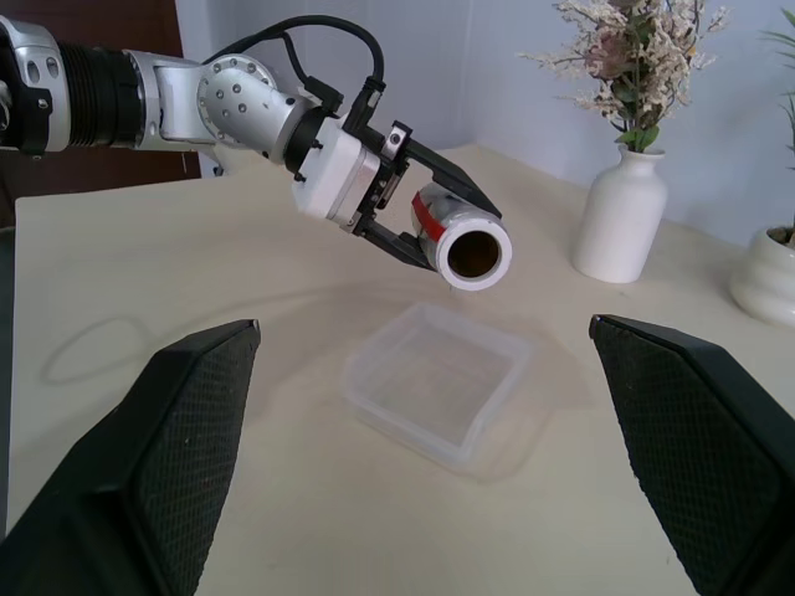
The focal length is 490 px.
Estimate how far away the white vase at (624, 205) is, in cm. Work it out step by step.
Physical span ≈ 14.0 cm
Edge pixels: (604, 281), (639, 154)
Span in the image = √((639 - 604)² + (281 - 154)²) = 132 px
Depth = focal length · physical span / span in the image = 490 · 14.0 / 132 = 52.0 cm
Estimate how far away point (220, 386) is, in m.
0.081
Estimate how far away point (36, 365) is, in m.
0.371
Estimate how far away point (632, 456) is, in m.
0.087
